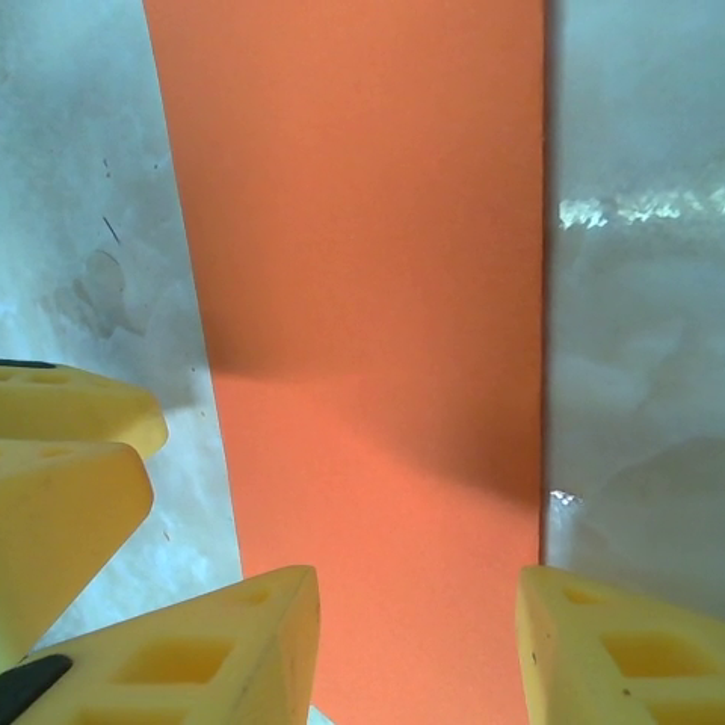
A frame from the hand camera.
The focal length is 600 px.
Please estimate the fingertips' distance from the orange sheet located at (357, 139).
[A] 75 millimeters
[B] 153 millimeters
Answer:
[A] 75 millimeters
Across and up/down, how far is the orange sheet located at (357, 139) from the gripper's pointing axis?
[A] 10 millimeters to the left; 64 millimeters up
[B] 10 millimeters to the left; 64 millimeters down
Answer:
[A] 10 millimeters to the left; 64 millimeters up
